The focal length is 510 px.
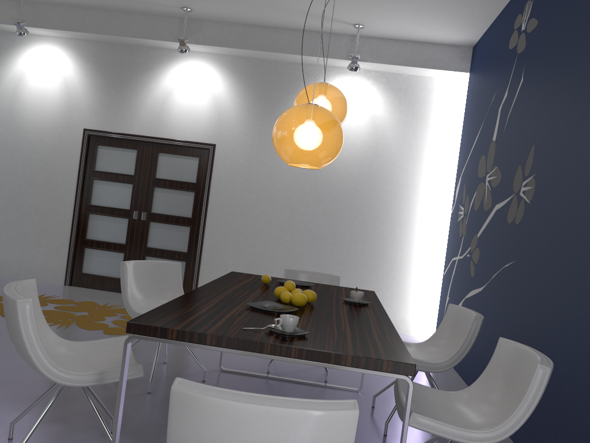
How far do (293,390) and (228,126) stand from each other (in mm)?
3772

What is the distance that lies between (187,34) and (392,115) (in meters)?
2.70

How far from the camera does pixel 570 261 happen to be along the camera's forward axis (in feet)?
9.37

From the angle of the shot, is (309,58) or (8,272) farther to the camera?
(8,272)

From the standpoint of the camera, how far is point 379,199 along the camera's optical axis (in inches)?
250

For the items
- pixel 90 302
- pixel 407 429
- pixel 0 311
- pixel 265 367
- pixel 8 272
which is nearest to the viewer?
pixel 407 429

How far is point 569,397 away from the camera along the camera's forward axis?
267 centimetres

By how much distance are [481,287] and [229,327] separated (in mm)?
3003

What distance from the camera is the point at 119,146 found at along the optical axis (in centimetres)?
663

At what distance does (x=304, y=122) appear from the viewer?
2.38m

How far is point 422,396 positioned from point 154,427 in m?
1.49

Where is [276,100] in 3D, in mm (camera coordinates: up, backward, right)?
(1525, -6455, -237)

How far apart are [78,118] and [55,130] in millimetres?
348

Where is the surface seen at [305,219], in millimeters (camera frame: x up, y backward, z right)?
(25, -6425, 134)

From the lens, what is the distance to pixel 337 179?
639cm

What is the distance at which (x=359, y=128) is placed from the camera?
6373 mm

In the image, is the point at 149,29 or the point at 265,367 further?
the point at 149,29

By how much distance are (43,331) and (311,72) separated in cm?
482

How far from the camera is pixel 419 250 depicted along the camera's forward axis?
6.31 metres

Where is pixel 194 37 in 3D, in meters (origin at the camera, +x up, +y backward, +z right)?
(2.24, -6.23, -1.23)

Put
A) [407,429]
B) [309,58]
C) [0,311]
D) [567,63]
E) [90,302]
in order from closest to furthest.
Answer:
[407,429] → [567,63] → [0,311] → [90,302] → [309,58]

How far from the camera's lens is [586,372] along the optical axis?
100 inches

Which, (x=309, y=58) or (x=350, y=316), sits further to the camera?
(x=309, y=58)
